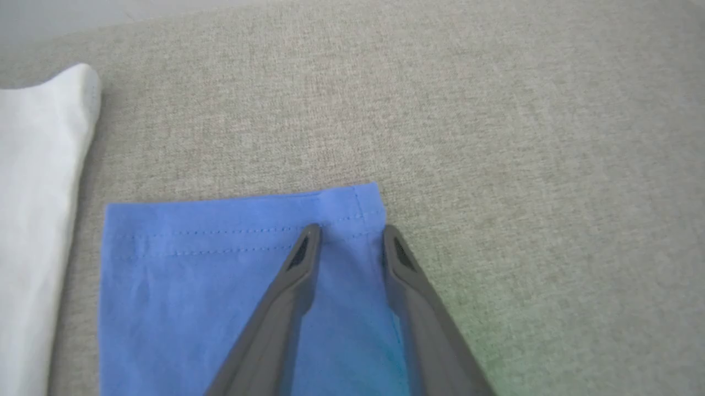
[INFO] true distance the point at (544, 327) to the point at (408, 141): 10.2 centimeters
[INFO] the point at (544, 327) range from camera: 11.2 centimeters
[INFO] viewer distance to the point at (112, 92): 14.3 centimeters
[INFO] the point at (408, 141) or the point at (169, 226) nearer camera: the point at (169, 226)
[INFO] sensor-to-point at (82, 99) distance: 12.9 centimeters
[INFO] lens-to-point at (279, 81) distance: 14.6 centimeters
